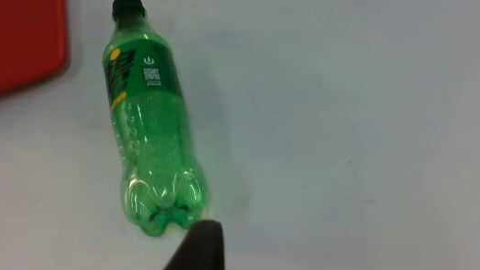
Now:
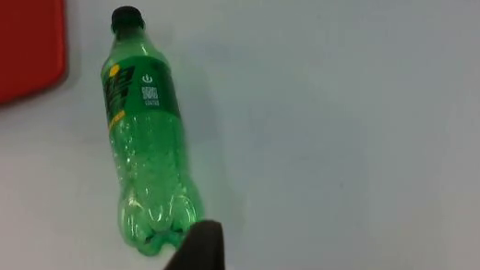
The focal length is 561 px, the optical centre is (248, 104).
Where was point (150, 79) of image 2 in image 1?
[151, 61]
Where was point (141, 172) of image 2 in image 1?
[144, 151]
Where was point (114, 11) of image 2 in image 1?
[115, 0]
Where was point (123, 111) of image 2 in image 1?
[124, 92]
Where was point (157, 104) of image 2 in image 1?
[159, 84]
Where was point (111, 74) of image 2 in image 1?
[112, 58]
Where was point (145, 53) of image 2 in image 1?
[146, 36]
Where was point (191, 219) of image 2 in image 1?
[197, 197]
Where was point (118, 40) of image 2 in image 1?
[119, 27]
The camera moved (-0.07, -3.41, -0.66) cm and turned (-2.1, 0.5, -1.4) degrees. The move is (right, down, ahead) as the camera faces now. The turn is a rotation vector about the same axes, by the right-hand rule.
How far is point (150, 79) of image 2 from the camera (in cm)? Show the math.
Same point in image 1: (151, 61)
Lens distortion: small
Without the rotation = (151, 61) rotated by (2.1, -0.5, 1.4) degrees = (147, 38)
Disparity in y = 38 - 79 = -41 px
Pixels from centre = 38 - 104 = -66 px
Depth = (focal length · move down - pixels from centre · move ahead) / disparity = (561 · (-3.41) - (-66) · (-0.66)) / (-41) = (-1913.01 - 43.56) / (-41) = -1956.57 / (-41) = 47.7 cm
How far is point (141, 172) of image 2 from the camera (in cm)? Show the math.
Same point in image 1: (144, 151)
Lens distortion: small
Without the rotation = (144, 151) rotated by (2.1, -0.5, 1.4) degrees = (138, 128)
Disparity in y = 128 - 172 = -44 px
Pixels from centre = 128 - 104 = 24 px
Depth = (focal length · move down - pixels from centre · move ahead) / disparity = (561 · (-3.41) - 24 · (-0.66)) / (-44) = (-1913.01 - (-15.84)) / (-44) = -1897.17 / (-44) = 43.1 cm
